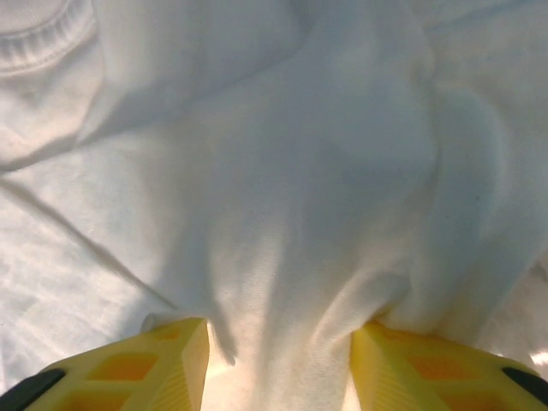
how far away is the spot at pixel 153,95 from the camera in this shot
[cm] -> I'd estimate 9.2 centimetres.
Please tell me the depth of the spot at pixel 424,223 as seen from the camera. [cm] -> It's 7.6 centimetres away.
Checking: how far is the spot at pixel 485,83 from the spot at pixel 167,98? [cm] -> Straight line: 7.5 centimetres.
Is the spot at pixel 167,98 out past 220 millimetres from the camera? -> Nope
